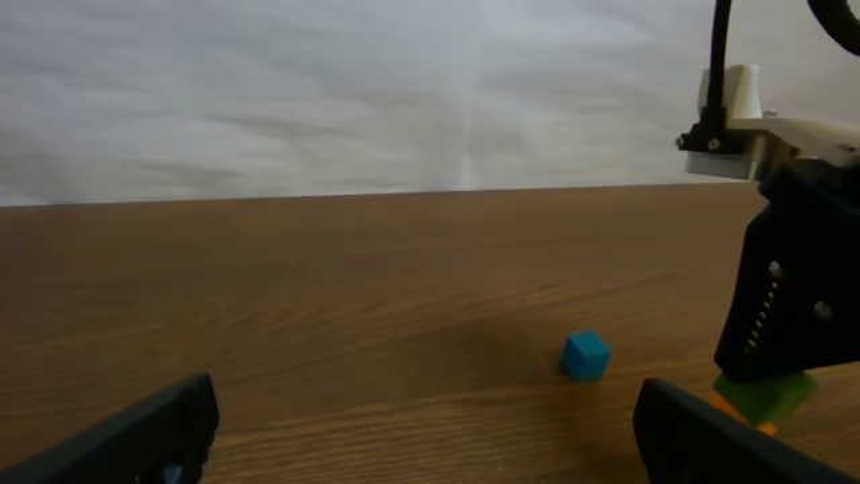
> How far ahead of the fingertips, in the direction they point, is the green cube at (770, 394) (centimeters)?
9.3 centimeters
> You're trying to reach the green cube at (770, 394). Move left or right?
right
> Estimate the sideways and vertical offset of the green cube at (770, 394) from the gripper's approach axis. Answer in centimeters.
right 16.2 centimeters / down 8.3 centimeters
